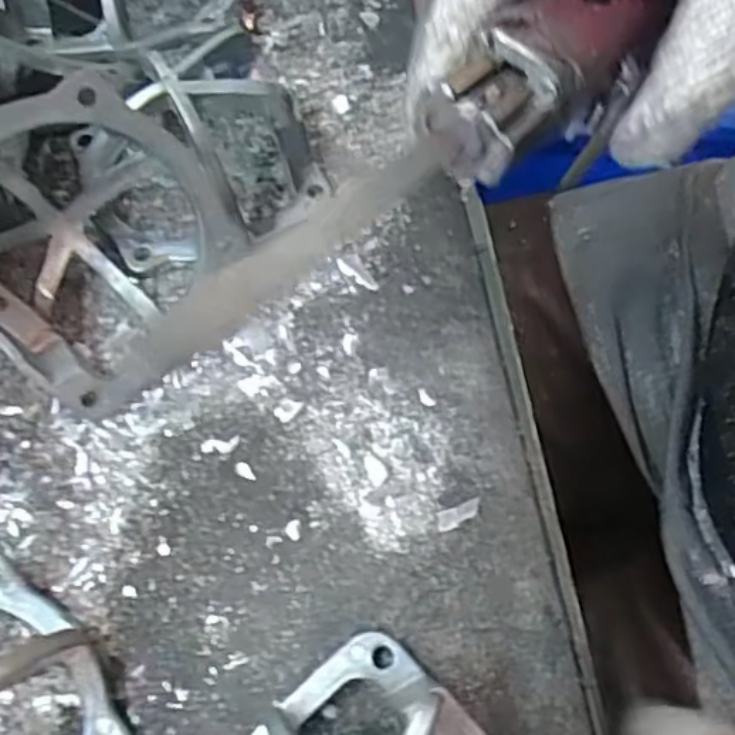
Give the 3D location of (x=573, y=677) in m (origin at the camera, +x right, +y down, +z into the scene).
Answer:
(0.054, 0.082, 0.223)

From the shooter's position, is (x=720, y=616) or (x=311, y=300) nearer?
(x=311, y=300)

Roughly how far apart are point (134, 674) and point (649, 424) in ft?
0.793

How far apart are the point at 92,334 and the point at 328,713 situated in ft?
0.452

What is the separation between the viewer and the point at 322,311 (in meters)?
0.273

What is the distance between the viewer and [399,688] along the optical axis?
0.217m

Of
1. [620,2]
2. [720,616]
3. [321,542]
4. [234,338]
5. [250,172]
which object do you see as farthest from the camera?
[720,616]

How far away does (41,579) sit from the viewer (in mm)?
236

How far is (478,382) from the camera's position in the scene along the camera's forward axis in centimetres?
26.0

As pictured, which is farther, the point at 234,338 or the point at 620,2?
the point at 234,338

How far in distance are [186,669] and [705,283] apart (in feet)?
0.901

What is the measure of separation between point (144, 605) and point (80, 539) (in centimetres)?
2.7

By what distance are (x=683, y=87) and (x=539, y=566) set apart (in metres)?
0.134

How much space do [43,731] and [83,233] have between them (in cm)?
14.5

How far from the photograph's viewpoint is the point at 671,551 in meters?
0.346

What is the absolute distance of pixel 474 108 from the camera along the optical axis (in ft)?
0.622

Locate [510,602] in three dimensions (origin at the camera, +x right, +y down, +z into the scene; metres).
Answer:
(0.039, 0.064, 0.231)

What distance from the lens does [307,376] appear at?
261mm

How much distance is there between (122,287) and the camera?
26.9cm

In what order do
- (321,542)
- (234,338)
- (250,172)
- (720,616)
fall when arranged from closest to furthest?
(321,542) → (234,338) → (250,172) → (720,616)

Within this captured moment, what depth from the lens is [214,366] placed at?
26.4 centimetres

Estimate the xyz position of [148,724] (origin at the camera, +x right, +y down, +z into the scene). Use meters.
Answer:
(-0.058, 0.093, 0.220)

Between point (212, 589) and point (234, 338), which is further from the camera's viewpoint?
point (234, 338)
